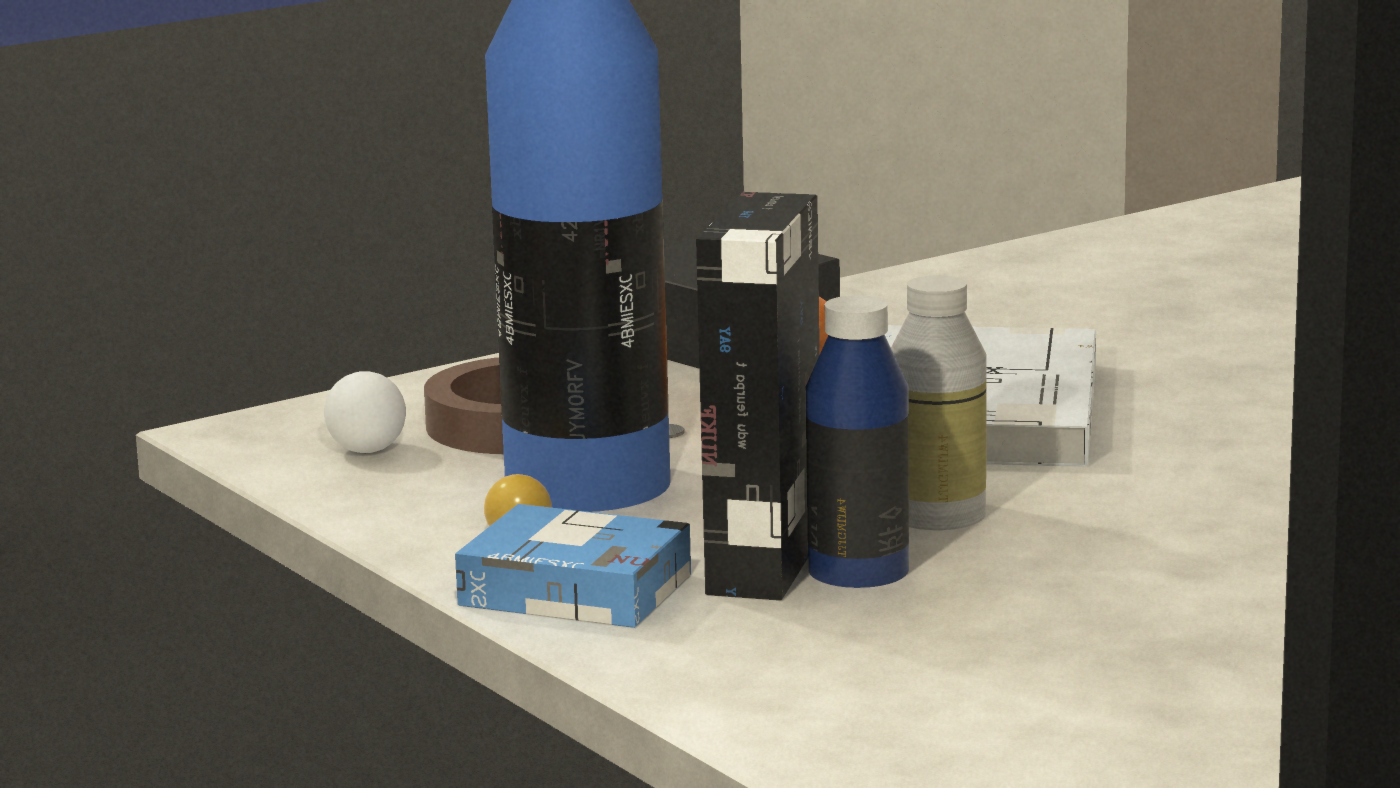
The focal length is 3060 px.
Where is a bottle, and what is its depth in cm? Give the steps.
Pixel: (857, 451)
Opposite edges: (857, 295), (857, 587)
Apparent size = 587 − 295 = 292 px
True size ≈ 14.1 cm
Distance from the camera = focal length × true size ÷ apparent size = 3060 × 14.1 ÷ 292 = 147.8 cm
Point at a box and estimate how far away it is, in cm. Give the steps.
Pixel: (756, 389)
Opposite edges: (756, 192), (761, 598)
Apparent size = √((761 − 756)² + (598 − 192)²) = 406 px
True size ≈ 19.5 cm
Distance from the camera = focal length × true size ÷ apparent size = 3060 × 19.5 ÷ 406 = 147.0 cm
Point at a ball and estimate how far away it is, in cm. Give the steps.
Pixel: (365, 412)
Opposite edges: (324, 412), (405, 412)
Apparent size = 405 − 324 = 81 px
True size ≈ 4.4 cm
Distance from the camera = focal length × true size ÷ apparent size = 3060 × 4.4 ÷ 81 = 166.2 cm
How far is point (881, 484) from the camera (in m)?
1.459
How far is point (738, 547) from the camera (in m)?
1.456
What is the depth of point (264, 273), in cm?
450.0
